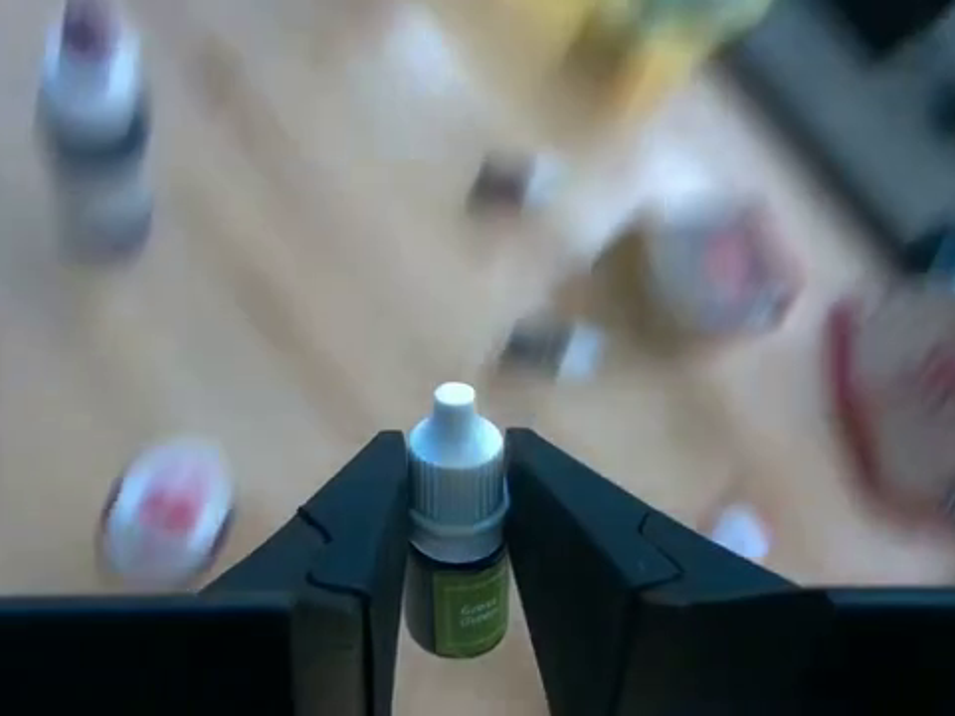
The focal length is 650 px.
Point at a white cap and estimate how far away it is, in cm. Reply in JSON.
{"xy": [456, 438], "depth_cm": 9.3}
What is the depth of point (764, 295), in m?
0.339
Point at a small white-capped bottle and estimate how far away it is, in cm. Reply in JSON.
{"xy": [94, 98], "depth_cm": 19.7}
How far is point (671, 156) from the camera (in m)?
0.421
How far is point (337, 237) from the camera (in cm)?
31.6
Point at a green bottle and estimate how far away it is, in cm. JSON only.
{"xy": [456, 567], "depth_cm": 9.8}
